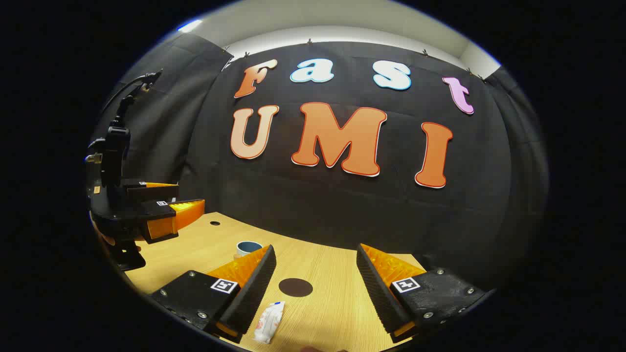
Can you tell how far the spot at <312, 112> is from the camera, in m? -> Roughly 0.600 m from the viewpoint.
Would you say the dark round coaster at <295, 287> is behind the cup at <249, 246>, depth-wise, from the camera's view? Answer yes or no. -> No.
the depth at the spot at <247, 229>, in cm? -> About 68.2 cm.
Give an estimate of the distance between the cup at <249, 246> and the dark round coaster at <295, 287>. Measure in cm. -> ~19.3 cm
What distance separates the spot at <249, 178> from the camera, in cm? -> The camera is 71.7 cm from the spot at <249, 178>.
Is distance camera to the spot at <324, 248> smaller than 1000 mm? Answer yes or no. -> Yes.
